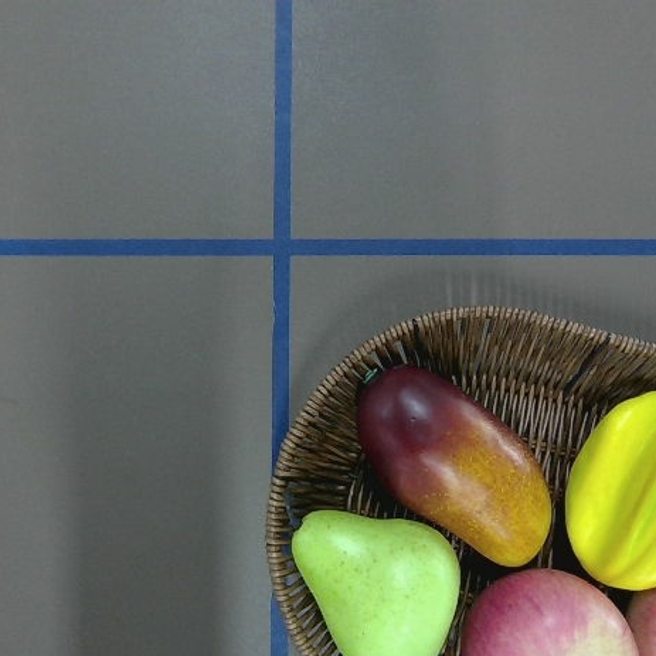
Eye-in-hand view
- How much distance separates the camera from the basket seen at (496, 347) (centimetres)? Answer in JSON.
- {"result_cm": 36.2}
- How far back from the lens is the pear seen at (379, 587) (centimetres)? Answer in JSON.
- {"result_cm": 31.1}
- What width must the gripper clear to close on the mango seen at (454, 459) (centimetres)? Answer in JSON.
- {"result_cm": 6.3}
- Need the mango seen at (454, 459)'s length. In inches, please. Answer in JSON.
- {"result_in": 4.6}
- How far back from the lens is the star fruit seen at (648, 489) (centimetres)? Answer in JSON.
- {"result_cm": 31.7}
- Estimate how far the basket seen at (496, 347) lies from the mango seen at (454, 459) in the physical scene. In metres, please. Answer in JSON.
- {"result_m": 0.075}
